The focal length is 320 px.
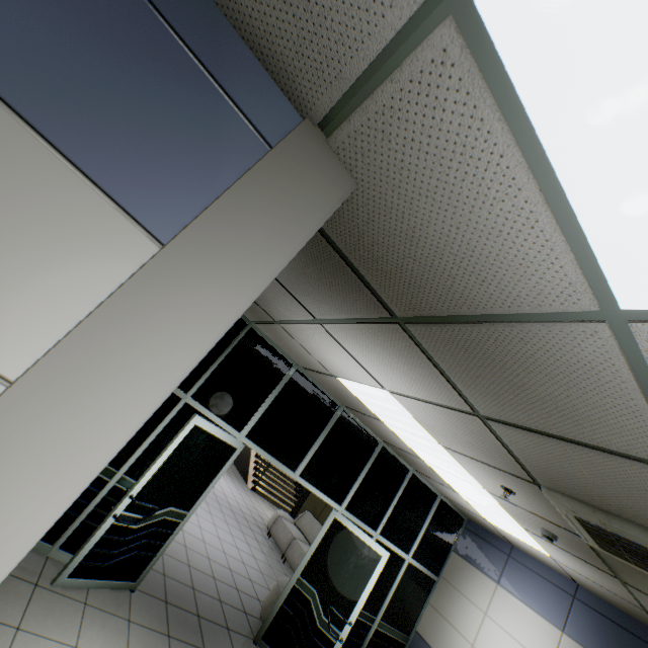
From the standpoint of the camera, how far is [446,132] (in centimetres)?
90

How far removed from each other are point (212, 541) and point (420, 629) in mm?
4185

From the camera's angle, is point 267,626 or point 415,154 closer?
point 415,154

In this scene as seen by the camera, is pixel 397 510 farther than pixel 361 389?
Yes

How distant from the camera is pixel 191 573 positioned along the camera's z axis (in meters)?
4.92

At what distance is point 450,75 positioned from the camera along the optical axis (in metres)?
0.79

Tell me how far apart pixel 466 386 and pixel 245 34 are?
79.1 inches

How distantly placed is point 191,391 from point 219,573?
3.63 meters

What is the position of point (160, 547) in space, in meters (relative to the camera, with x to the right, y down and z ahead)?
(-1.98, 2.70, 3.92)

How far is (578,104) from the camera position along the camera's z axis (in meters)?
0.69

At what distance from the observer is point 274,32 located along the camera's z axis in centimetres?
98

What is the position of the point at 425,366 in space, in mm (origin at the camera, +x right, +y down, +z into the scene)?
(680, 281, 2164)

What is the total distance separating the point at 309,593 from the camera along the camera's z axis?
4688 millimetres

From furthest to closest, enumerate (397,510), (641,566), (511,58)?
(397,510)
(641,566)
(511,58)

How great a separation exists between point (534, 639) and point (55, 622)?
624 cm

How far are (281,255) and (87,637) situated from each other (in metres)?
4.08

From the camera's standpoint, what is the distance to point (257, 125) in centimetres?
109

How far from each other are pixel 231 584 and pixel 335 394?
3.77 m

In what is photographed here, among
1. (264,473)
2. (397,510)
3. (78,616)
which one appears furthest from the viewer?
(264,473)

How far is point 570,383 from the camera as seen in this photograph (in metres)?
1.41

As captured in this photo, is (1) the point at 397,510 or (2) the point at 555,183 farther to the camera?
(1) the point at 397,510

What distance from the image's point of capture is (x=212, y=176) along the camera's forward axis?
1018 mm

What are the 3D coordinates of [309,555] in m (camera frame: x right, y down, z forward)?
(-0.22, 3.49, 4.88)
